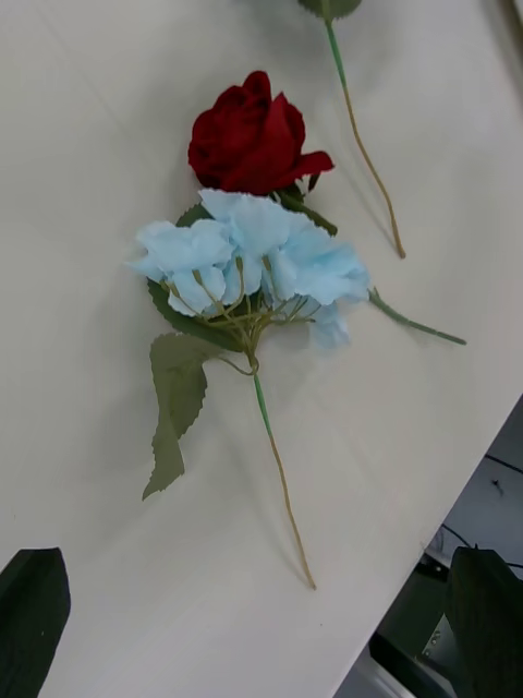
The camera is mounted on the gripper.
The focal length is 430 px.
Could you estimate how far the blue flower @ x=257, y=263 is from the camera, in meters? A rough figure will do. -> 0.25 m
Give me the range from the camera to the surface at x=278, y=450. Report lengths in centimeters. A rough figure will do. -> 34 cm
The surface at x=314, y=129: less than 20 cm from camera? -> no
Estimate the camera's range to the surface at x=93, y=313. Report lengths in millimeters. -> 269 mm
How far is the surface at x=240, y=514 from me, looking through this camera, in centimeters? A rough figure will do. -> 32 cm
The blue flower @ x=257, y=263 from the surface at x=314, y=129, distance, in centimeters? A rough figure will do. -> 18 cm
